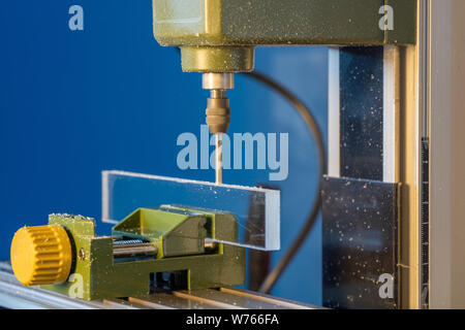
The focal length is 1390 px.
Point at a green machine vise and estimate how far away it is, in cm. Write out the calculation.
Pixel: (131, 253)
Edge pixels: (11, 259), (243, 249)
Apparent span = √((243 - 11)² + (259 - 249)²) = 232 px
Actual span ≈ 9.5 cm
Depth = focal length · actual span / apparent span = 1390 · 9.5 / 232 = 56.9 cm
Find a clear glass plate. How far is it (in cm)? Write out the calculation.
Pixel: (195, 195)
Edge pixels: (102, 185), (278, 218)
Apparent span = √((278 - 102)² + (218 - 185)²) = 179 px
Actual span ≈ 7.6 cm
Depth = focal length · actual span / apparent span = 1390 · 7.6 / 179 = 59.0 cm
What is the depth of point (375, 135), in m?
0.58
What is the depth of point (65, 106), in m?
0.77
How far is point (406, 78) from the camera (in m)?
0.56
